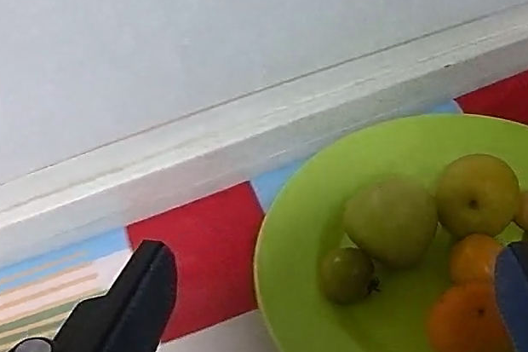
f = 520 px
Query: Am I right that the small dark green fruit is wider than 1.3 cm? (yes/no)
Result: yes
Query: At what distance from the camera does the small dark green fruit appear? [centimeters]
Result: ~25.1 cm
